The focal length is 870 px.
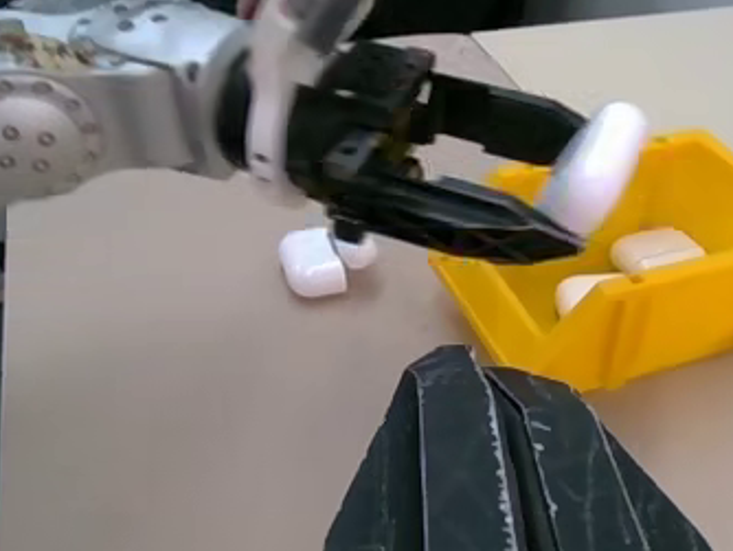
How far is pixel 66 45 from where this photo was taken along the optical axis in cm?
32.2

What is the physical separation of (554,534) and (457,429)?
0.013 meters

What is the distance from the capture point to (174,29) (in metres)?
0.325

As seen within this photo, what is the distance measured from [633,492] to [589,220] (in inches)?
8.82

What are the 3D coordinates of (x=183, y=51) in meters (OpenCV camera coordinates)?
(-0.064, -0.079, 0.316)

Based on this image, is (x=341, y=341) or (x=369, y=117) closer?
(x=369, y=117)

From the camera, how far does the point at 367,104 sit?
0.987 ft

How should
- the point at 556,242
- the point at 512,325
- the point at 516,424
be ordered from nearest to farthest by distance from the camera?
1. the point at 516,424
2. the point at 556,242
3. the point at 512,325

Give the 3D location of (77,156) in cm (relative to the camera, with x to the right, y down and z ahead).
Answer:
(-10.6, -4.3, 33.0)

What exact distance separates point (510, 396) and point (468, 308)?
0.353 meters

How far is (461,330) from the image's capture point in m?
0.459

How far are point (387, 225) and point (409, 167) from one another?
0.025m

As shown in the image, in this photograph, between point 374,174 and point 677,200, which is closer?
point 374,174

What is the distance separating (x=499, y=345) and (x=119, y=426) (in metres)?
0.184

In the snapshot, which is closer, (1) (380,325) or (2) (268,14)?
(2) (268,14)

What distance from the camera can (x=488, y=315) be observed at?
1.366 feet

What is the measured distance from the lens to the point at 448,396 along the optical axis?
7.7 cm

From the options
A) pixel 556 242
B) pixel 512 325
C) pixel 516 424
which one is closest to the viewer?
pixel 516 424

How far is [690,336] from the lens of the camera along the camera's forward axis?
418mm

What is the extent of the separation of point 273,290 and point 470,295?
120 millimetres

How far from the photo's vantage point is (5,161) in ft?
1.071

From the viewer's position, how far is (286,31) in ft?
0.930

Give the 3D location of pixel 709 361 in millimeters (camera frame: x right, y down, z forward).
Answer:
(180, 45, 442)
